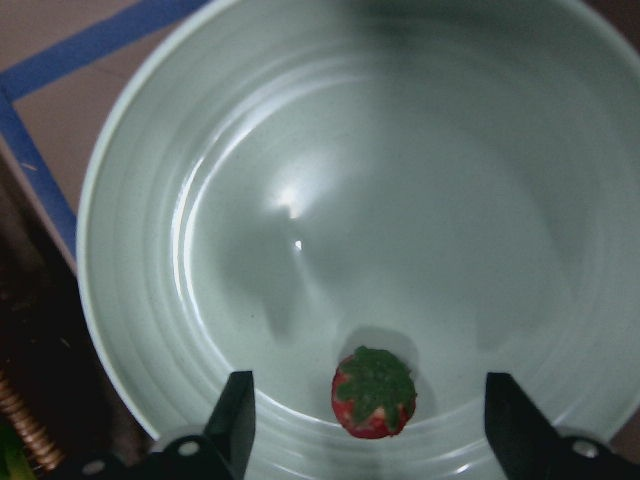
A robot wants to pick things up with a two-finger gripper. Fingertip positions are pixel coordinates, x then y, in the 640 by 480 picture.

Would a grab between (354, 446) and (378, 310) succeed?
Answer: Yes

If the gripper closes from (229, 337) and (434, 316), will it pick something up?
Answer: No

